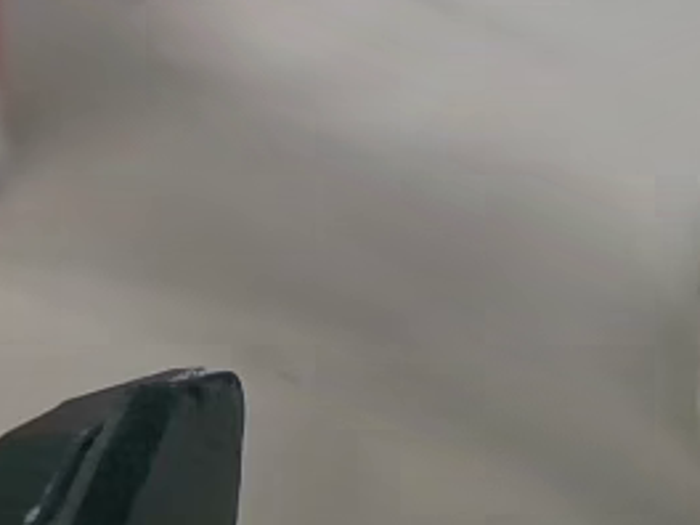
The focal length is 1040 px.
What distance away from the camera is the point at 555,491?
18.8 cm

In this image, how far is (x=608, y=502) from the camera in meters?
0.18

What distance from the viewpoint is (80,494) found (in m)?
0.07

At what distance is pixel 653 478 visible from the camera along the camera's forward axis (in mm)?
187

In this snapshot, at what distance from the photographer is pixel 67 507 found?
6.9cm

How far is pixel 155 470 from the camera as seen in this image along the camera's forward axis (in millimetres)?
76
